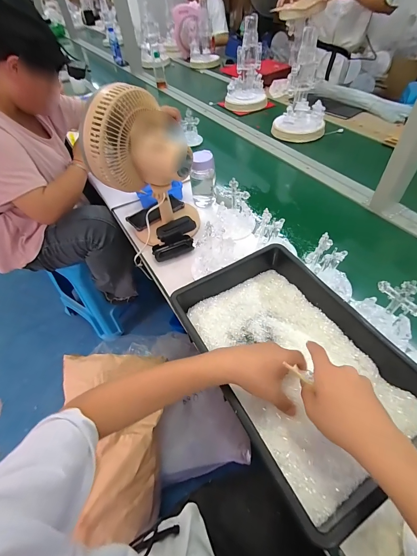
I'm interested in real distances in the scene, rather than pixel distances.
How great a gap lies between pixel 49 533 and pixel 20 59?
3.281 feet

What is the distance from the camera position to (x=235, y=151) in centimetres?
157.5

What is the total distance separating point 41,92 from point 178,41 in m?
1.710

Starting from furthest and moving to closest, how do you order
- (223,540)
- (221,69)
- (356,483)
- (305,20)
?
(221,69), (305,20), (223,540), (356,483)

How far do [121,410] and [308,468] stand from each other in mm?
278

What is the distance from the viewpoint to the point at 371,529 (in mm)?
361

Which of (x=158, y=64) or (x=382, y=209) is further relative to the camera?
(x=158, y=64)

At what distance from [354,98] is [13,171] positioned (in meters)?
1.438

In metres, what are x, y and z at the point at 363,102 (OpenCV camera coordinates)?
(0.713, -0.810, 1.238)

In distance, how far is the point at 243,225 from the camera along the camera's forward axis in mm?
752

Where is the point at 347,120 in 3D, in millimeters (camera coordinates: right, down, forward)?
(611, -693, 1181)

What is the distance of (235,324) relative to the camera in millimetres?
564

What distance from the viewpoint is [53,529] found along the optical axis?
11.79 inches

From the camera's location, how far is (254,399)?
421mm

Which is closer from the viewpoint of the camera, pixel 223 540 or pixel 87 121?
pixel 223 540

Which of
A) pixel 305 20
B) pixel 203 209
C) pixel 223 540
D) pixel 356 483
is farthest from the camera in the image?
pixel 305 20

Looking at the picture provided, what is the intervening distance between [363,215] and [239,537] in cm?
82.4

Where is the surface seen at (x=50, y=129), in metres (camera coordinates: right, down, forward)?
(-0.554, -0.520, 0.940)

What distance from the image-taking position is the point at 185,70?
2.049m

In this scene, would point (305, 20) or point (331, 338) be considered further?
point (305, 20)

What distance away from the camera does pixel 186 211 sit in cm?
81.7

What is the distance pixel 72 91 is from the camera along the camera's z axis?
168.2 cm

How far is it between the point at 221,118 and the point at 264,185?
2.002ft
